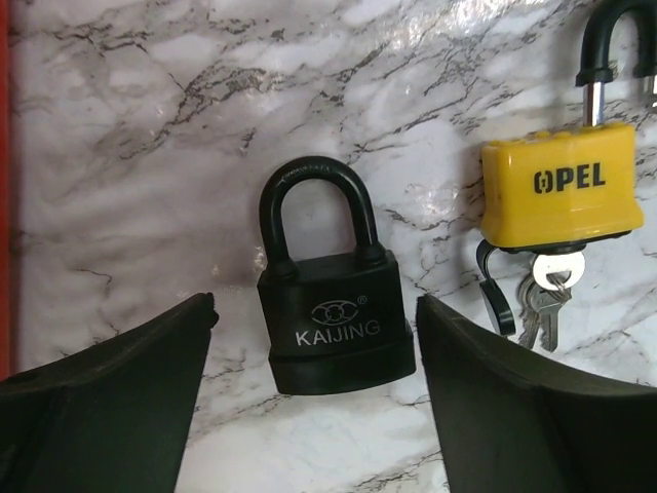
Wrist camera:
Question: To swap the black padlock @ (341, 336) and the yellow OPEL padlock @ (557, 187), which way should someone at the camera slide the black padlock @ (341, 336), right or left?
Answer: right

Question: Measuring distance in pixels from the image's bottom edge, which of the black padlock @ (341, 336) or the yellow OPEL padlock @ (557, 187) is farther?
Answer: the yellow OPEL padlock

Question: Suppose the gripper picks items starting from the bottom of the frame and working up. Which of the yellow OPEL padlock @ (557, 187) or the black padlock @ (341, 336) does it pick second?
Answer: the yellow OPEL padlock

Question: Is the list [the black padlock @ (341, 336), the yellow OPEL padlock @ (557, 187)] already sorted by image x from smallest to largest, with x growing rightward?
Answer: yes

